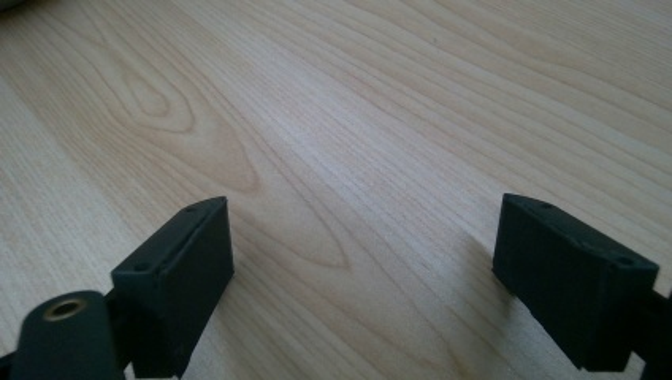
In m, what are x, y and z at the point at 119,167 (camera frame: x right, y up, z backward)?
(-0.076, 0.008, -0.120)

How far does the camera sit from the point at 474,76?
140 mm

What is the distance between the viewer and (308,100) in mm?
134

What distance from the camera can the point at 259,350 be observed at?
93 millimetres

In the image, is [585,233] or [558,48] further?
[558,48]

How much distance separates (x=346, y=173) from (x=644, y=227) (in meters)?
0.099

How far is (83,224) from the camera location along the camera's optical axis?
11.0 centimetres

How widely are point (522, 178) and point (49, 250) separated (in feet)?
0.511

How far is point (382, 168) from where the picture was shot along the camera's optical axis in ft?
0.393

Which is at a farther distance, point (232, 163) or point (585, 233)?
point (232, 163)

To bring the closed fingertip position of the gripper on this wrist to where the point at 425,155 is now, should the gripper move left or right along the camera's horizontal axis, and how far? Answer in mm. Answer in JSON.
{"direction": "right", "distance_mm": 23}

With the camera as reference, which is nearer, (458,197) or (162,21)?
(458,197)

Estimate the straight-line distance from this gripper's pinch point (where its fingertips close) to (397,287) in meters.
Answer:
0.026

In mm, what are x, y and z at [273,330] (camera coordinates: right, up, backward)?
(-17, -39, -96)

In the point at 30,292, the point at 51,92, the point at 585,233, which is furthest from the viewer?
the point at 51,92

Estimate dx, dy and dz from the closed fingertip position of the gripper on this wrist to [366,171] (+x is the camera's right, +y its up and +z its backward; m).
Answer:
(0.002, 0.013, -0.007)

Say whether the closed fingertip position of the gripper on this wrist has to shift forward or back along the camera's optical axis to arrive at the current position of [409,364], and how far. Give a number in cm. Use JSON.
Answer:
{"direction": "back", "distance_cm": 2.0}

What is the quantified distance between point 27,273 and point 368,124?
0.119m

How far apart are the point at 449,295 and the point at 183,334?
72mm

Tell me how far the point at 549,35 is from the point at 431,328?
0.458 feet

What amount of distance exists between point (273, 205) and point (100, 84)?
0.300 ft

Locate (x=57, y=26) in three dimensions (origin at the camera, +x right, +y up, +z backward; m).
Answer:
(-0.126, 0.074, -0.155)

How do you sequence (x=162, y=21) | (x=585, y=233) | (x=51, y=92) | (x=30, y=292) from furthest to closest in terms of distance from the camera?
(x=162, y=21)
(x=51, y=92)
(x=30, y=292)
(x=585, y=233)

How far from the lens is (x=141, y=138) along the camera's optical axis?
0.412 feet

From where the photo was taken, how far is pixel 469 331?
97 mm

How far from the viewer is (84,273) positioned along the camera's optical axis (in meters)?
0.103

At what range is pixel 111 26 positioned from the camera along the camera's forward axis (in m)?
0.155
